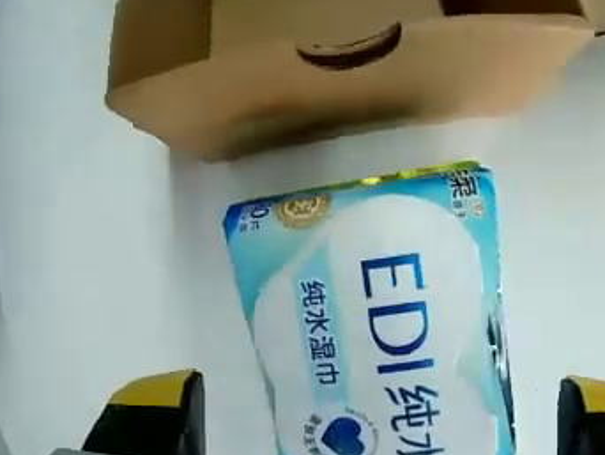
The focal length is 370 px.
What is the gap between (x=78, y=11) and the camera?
21.6 cm

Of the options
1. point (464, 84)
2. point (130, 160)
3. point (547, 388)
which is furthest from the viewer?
point (130, 160)

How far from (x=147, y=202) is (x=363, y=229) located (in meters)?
0.136

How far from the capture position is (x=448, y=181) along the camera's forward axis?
0.110 meters

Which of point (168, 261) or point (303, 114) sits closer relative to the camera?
point (303, 114)

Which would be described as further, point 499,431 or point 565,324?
point 565,324

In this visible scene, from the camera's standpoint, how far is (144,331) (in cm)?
19.3

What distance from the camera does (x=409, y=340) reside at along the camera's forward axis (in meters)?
0.105

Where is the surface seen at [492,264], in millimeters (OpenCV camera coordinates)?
(59, 12, 106)

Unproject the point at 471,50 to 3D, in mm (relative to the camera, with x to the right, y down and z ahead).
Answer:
(50, -55, 97)

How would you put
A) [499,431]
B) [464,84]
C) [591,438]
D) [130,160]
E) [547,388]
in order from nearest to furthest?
1. [591,438]
2. [499,431]
3. [464,84]
4. [547,388]
5. [130,160]

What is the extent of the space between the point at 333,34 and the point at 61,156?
0.619 feet

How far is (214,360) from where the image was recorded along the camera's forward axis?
18.5cm

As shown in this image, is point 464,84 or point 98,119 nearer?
point 464,84

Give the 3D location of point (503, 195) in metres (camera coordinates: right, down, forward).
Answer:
(0.098, -0.016, 0.165)

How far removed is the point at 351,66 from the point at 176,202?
124mm

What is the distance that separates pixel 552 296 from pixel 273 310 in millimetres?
143

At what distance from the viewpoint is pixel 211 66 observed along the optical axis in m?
0.097

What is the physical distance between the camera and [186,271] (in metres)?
0.190

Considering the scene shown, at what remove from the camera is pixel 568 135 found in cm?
15.9

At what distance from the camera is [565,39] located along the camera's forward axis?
8.3 centimetres

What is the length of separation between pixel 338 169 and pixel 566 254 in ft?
0.418

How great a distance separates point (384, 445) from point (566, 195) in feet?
0.499
